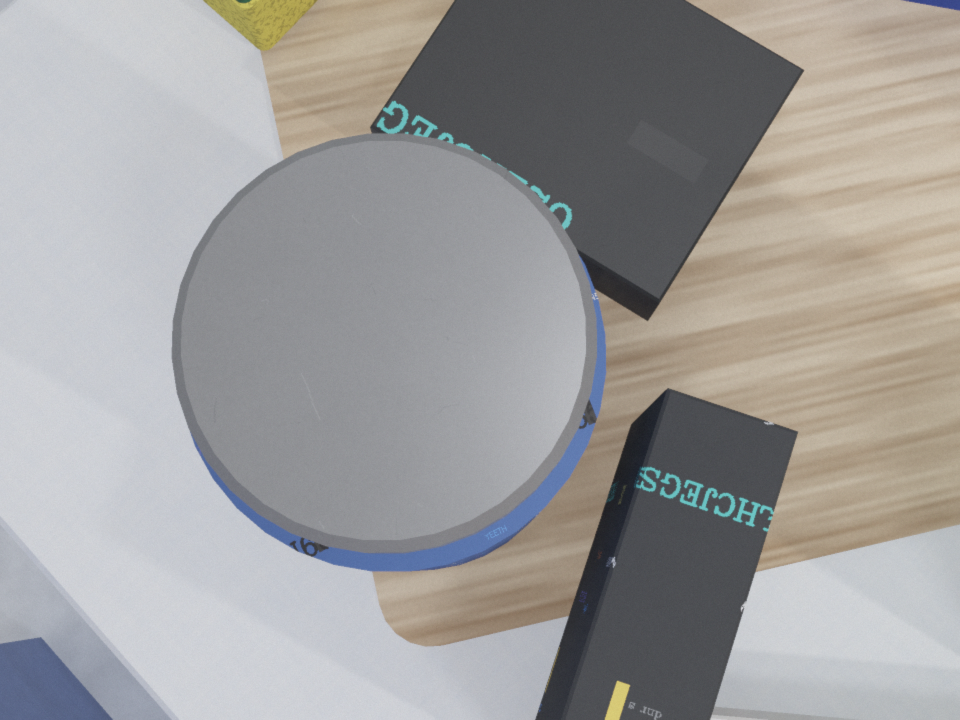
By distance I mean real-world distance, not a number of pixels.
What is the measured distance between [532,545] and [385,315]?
14.7cm

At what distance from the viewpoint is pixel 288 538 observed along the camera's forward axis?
0.772 feet

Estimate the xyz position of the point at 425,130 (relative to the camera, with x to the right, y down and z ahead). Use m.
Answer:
(-0.014, -0.059, 0.345)

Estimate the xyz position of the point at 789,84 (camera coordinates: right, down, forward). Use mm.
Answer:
(80, -71, 346)

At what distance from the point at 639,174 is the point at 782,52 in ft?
0.219

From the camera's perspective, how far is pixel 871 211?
36.8 cm

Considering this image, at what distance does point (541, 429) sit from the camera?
219mm

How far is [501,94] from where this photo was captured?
0.346 m

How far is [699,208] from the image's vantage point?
341mm

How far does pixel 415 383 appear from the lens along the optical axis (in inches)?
8.68

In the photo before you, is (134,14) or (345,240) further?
(134,14)

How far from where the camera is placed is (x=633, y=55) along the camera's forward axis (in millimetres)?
348

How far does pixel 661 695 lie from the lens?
27.6 centimetres

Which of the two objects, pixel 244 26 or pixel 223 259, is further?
pixel 244 26

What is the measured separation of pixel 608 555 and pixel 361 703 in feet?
0.310

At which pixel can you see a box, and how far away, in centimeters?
(601,119), 34.5 centimeters

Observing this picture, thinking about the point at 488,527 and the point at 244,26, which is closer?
the point at 488,527

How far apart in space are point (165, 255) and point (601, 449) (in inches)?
5.13
